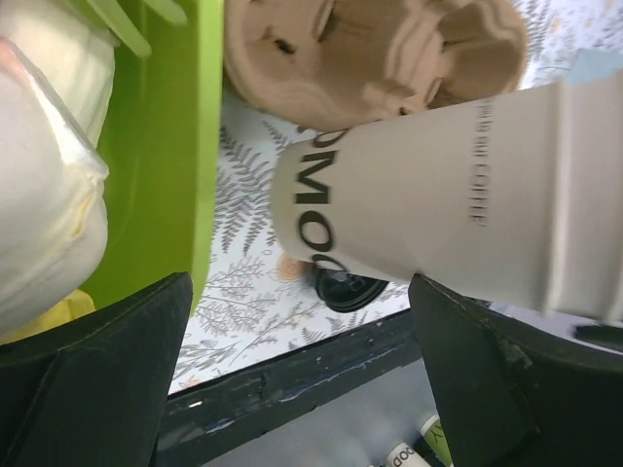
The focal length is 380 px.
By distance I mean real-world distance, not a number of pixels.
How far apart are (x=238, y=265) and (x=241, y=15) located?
18.7cm

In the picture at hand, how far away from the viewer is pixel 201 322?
29.7cm

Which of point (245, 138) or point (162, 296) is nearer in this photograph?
point (162, 296)

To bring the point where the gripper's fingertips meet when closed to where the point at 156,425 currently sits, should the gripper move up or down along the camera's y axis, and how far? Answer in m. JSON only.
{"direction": "down", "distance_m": 0.040}

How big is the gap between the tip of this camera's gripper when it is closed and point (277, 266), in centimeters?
17.0

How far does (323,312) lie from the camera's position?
39.6cm

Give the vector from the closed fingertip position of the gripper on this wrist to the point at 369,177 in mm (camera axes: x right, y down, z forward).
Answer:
(26, -40, -8)

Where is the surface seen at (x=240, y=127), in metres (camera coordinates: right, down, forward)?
(-0.039, -0.067, 0.236)

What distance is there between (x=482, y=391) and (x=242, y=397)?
0.340 meters

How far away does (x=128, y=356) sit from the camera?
98mm

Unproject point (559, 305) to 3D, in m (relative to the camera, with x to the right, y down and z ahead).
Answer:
(0.079, 0.021, 0.117)

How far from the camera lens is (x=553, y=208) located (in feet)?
0.344

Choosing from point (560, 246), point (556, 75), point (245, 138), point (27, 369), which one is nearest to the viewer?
point (27, 369)

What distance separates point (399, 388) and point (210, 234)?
0.612m

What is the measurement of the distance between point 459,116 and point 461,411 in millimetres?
92

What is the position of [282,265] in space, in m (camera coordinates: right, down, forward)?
(-0.018, 0.024, 0.321)

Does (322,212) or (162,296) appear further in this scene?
(322,212)

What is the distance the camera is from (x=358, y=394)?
0.567 meters

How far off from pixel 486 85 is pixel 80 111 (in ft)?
0.812

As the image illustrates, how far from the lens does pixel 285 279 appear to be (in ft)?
1.092

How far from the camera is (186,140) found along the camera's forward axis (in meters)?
0.144

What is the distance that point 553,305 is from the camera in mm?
117

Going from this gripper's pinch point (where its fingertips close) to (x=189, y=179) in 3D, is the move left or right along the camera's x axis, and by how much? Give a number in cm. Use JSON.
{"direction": "left", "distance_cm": 4.4}

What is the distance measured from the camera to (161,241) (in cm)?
18.1

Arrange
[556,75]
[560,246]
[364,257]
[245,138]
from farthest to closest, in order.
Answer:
[556,75] → [245,138] → [364,257] → [560,246]

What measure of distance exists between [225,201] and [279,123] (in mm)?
63
